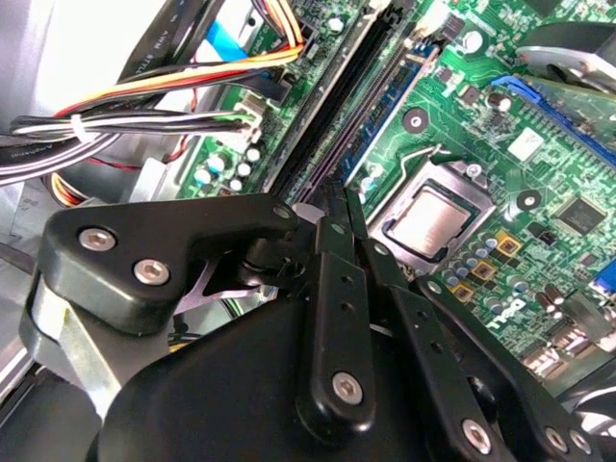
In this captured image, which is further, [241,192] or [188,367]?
[241,192]

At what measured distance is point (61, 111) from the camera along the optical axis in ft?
0.426

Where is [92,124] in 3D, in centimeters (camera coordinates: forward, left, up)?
(12.5, 7.1, 3.4)

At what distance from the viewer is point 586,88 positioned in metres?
0.121

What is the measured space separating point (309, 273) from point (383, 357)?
2.9 centimetres

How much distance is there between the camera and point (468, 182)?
0.185 meters

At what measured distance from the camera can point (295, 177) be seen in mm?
186

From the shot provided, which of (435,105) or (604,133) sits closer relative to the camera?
(604,133)

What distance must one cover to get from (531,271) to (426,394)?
175 mm

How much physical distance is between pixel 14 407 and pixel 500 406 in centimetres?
21.0

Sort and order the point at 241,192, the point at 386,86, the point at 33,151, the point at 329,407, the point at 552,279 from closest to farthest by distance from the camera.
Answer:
the point at 329,407 → the point at 33,151 → the point at 386,86 → the point at 241,192 → the point at 552,279

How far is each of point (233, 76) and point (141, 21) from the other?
0.272 ft

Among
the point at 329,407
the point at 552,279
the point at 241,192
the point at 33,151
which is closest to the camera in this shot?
the point at 329,407

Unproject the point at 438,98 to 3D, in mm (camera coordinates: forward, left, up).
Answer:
(171, -59, 58)

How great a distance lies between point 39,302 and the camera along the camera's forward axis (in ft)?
0.251

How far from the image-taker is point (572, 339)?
230 mm

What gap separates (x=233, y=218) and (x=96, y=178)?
143mm

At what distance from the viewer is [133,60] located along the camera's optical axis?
120mm

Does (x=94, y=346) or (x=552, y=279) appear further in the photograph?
(x=552, y=279)

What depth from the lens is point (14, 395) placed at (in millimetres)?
171

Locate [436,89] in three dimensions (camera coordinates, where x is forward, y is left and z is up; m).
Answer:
(0.169, -0.058, 0.062)

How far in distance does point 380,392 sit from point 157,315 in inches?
1.85

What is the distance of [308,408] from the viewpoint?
6.3 centimetres
